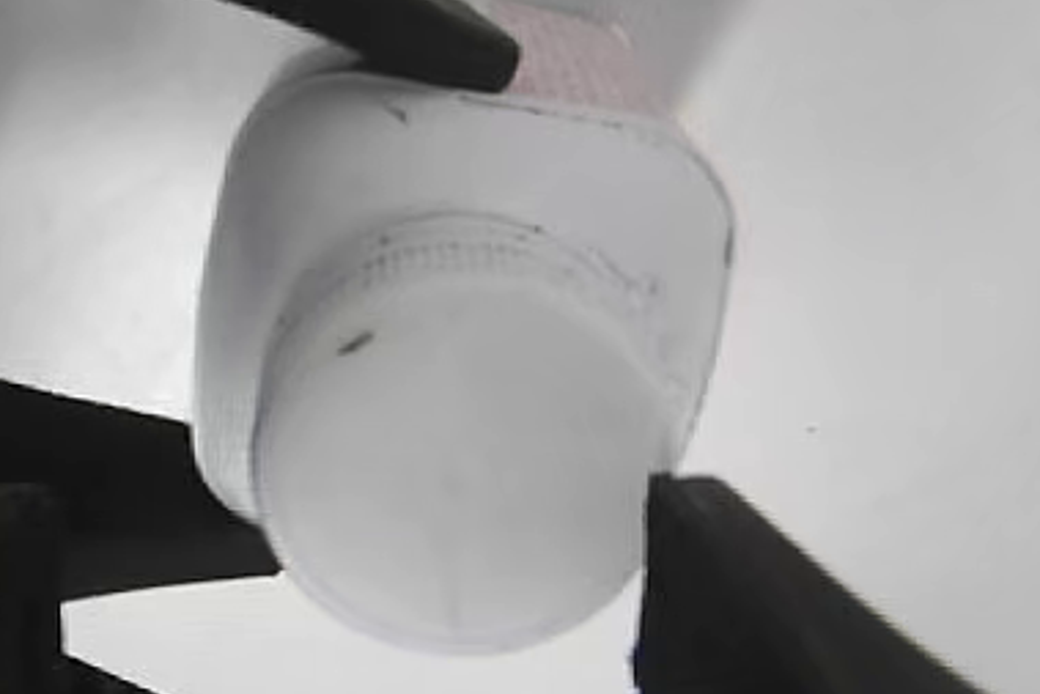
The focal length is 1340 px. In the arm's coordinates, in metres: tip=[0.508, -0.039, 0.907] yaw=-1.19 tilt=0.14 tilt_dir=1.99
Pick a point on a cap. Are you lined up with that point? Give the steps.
Cap: at (456, 475)
Going straight down, the gripper lands at: (354, 575)
Offset right in the image ≈ 0.009 m
Offset up in the image ≈ 0.009 m
Image right, in the arm's axes = (cos(yaw), sin(yaw)) = (cos(-1.19), sin(-1.19)) = (0.372, -0.928)
Image up, in the arm's axes = (-sin(yaw), cos(yaw)) = (0.928, 0.372)
Move = offset right · image right + offset up · image up = 0.009 · (0.372, -0.928) + 0.009 · (0.928, 0.372) = (0.012, -0.005) m
New position = tip + move = (0.508, -0.039) + (0.012, -0.005) = (0.520, -0.044) m
Length of the move = √(0.012² + (-0.005)²) = 0.013 m
Lined up (within 0.02 m)? 0.013 < 0.02, so yes
